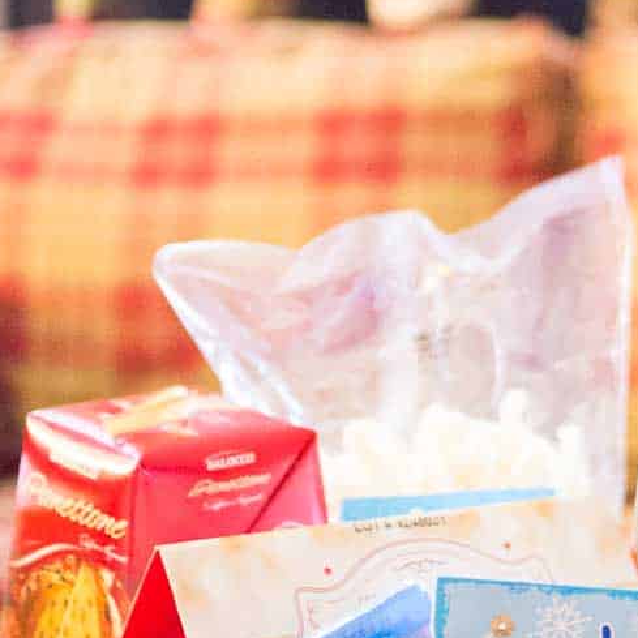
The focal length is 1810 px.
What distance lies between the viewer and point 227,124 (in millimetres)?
1891

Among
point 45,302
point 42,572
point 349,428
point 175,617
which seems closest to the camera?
point 175,617

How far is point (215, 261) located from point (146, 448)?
237mm

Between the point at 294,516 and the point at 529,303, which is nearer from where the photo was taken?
the point at 294,516

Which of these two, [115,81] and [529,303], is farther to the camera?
[115,81]

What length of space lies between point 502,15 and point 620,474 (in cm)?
211

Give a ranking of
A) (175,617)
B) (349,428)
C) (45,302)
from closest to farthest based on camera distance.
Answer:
1. (175,617)
2. (349,428)
3. (45,302)

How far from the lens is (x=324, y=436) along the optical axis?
813 millimetres

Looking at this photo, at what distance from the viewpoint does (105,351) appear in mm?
1824

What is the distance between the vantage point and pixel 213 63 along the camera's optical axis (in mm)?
1956

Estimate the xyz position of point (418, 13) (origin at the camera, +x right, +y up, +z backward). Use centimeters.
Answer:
(14, 42, -253)

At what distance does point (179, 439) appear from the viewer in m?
0.62

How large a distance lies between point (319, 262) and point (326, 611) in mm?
296

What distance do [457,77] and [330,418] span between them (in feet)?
3.48

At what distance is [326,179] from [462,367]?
99 centimetres

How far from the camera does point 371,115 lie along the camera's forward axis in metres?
1.86

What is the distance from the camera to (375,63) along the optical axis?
191 centimetres

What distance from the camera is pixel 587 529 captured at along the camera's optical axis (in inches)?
24.0

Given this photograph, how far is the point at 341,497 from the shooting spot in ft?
2.41

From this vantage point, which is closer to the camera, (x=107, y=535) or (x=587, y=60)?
(x=107, y=535)

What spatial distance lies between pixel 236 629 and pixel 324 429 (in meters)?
0.28

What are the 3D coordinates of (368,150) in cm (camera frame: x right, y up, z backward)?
(5, 17, -184)

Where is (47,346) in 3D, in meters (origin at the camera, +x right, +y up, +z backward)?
(-0.27, -0.03, -1.84)
